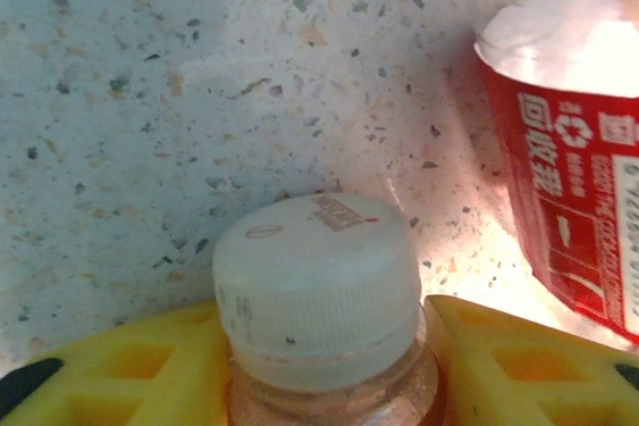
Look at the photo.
What's the minimum gripper opening that fits around the cap?
About 30 mm.
